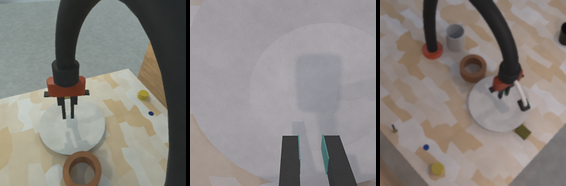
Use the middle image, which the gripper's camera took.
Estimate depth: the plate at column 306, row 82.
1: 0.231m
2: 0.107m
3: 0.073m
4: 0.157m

4: 0.157m

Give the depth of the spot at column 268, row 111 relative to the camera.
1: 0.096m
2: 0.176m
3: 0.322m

2: 0.176m

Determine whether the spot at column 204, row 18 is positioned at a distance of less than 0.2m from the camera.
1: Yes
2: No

1: Yes

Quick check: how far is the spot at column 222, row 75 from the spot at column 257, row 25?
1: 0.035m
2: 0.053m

2: 0.053m

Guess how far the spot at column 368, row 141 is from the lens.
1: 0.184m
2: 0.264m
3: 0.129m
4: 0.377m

1: 0.184m

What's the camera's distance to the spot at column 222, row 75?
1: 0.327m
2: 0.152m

2: 0.152m

